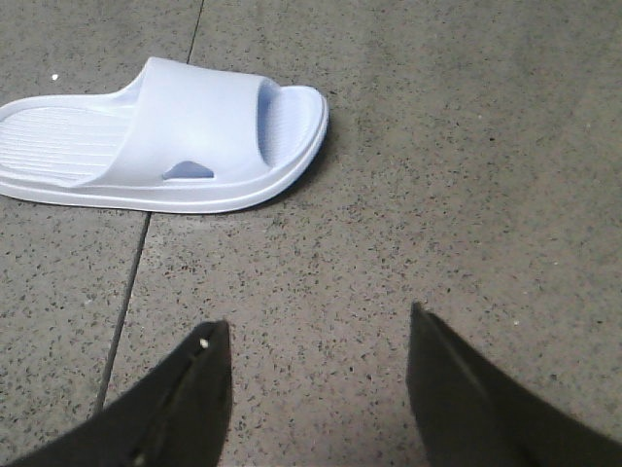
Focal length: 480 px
Seen from the camera, the spot at pixel column 528, row 204 lies at a depth of thirty-one centimetres.
Seen from the camera, the spot at pixel column 336, row 161 lies at a depth of thirty-four centimetres.
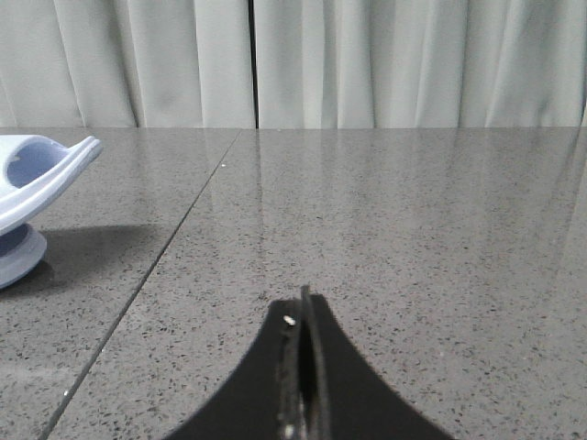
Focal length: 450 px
Seen from the camera, the spot at pixel column 281, row 320 lies at a depth of ten centimetres.
Seen from the camera, the spot at pixel column 241, row 319 lies at a depth of twenty-seven centimetres.
